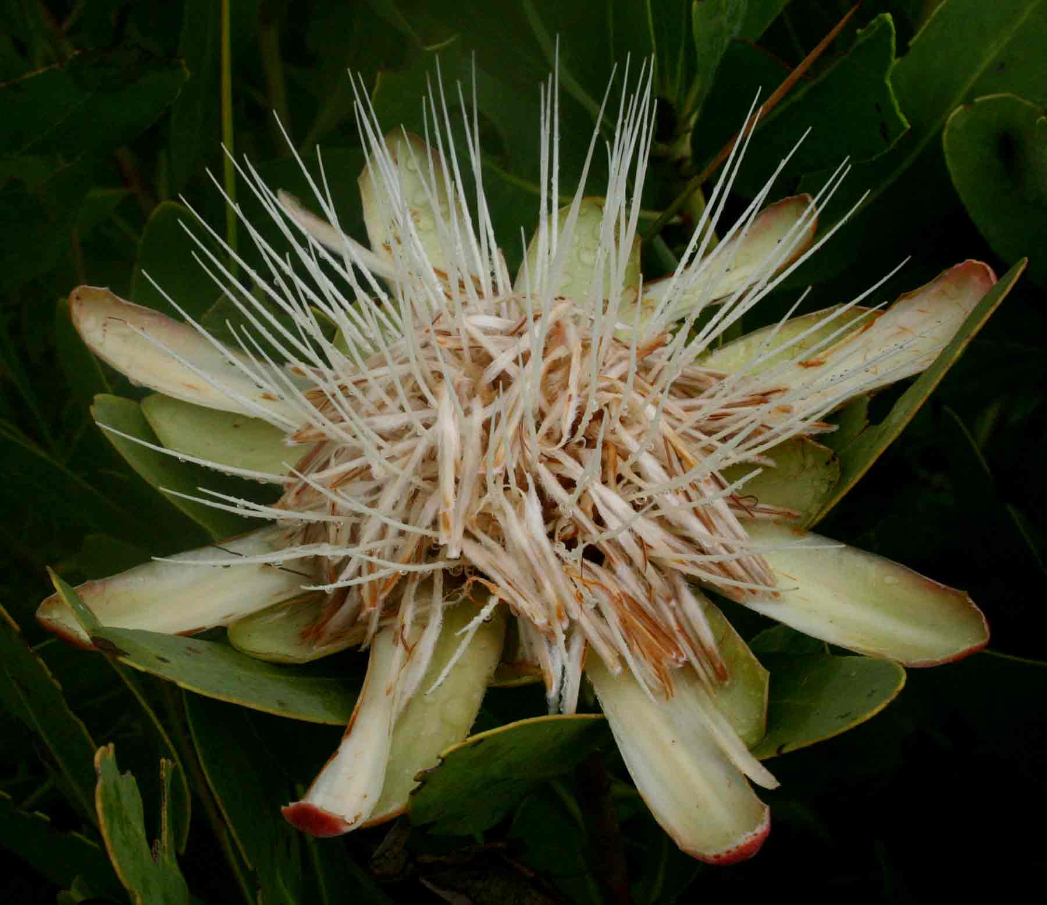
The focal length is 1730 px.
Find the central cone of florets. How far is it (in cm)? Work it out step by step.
Location: (535, 483)
Edges: (292, 437), (769, 571)
Apparent span = √((769 - 292)² + (571 - 437)²) = 495 px
Actual span ≈ 5.3 cm
Distance from the camera = focal length × actual span / apparent span = 1730 × 5.3 / 495 = 18.5 cm
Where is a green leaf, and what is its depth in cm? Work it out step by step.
Location: (231, 675)
Edges: (91, 636), (351, 707)
Apparent span = √((351 - 91)² + (707 - 636)²) = 270 px
Actual span ≈ 2.7 cm
Distance from the camera = focal length × actual span / apparent span = 1730 × 2.7 / 270 = 17.3 cm
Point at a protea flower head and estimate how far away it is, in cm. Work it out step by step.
Location: (531, 466)
Edges: (84, 334), (978, 613)
Apparent span = √((978 - 84)² + (613 - 334)²) = 937 px
Actual span ≈ 10.2 cm
Distance from the camera = focal length × actual span / apparent span = 1730 × 10.2 / 937 = 18.8 cm
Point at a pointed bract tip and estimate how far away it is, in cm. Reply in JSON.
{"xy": [738, 848], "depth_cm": 16.4}
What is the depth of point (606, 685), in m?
0.18
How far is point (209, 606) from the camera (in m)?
0.19
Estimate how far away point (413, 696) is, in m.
0.18
